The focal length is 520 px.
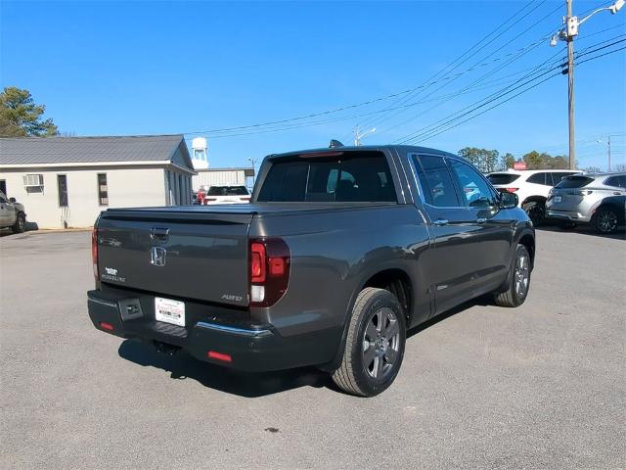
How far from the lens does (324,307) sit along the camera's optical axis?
128 inches

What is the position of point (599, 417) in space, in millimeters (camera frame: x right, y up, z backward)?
(1890, -1205, -3418)

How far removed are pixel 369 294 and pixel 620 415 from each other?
1.84 m

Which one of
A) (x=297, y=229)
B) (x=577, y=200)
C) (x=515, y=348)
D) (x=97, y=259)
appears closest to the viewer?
(x=297, y=229)

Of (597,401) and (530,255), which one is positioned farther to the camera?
(530,255)

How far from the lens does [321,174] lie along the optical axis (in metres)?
4.96

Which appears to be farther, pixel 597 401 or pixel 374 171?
pixel 374 171

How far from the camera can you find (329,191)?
16.0 ft

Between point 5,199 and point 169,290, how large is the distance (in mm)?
19062

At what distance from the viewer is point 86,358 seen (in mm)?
4656

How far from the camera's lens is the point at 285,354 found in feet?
10.1

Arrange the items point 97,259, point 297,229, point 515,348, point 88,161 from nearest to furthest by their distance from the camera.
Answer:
point 297,229 < point 97,259 < point 515,348 < point 88,161

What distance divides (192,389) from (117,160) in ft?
71.0

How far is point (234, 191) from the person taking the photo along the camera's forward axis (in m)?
21.3

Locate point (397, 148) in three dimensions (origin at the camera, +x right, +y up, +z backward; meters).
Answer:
(0.74, 0.76, -4.52)

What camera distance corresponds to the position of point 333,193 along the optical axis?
4840 millimetres

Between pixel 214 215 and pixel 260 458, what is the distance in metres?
1.45

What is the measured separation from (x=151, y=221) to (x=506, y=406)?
2.79 metres

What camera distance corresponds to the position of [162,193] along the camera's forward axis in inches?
944

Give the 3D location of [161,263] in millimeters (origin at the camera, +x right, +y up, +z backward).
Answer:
(-1014, -194, -3471)

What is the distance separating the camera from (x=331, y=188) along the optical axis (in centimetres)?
486

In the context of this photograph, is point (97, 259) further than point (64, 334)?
No

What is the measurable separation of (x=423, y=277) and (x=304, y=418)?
150cm
